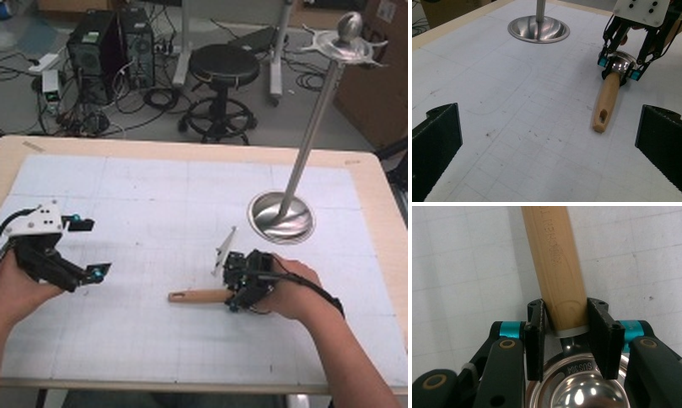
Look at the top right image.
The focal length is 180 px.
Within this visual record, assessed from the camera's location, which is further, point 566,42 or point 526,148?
point 566,42

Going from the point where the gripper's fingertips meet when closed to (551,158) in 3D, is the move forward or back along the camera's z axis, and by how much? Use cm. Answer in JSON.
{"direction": "forward", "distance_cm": 9.6}

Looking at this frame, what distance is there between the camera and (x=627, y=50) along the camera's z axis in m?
0.41

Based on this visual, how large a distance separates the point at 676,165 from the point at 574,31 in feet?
1.41

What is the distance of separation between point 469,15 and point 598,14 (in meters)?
0.36

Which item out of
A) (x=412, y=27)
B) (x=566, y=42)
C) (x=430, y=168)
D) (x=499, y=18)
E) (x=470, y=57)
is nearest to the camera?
(x=430, y=168)

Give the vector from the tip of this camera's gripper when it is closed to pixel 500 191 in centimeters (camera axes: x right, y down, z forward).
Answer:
(-4.5, 8.3, 6.4)

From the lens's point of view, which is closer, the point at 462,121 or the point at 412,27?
the point at 462,121

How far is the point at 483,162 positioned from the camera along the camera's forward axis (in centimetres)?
19.5

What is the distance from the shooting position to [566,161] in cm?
21.0

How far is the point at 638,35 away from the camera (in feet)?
1.55

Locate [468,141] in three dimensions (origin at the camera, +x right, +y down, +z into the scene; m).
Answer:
(-0.093, 0.049, 0.211)

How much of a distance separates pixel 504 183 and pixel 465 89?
0.16 m

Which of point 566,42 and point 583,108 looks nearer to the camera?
point 583,108

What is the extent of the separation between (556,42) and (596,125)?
233 millimetres

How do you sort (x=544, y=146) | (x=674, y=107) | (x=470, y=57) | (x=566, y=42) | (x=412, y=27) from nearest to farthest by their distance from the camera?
(x=544, y=146), (x=674, y=107), (x=470, y=57), (x=566, y=42), (x=412, y=27)

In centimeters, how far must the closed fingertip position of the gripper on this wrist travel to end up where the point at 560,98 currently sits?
16.9

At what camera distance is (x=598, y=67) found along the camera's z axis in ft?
1.15

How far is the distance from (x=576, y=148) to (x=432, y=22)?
5.598 feet

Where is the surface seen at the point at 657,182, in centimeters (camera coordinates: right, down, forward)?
(11.8, 8.7, 20.7)

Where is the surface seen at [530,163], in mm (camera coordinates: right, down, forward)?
(-18, 70, 202)

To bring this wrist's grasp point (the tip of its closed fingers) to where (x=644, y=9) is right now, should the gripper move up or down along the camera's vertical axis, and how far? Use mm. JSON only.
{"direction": "up", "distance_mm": 116}

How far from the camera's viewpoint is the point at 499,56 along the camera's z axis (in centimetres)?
34.5

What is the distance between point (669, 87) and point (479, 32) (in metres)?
0.39

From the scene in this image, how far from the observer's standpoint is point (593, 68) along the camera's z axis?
0.35 metres

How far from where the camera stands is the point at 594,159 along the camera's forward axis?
0.22 metres

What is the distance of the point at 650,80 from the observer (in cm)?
34.1
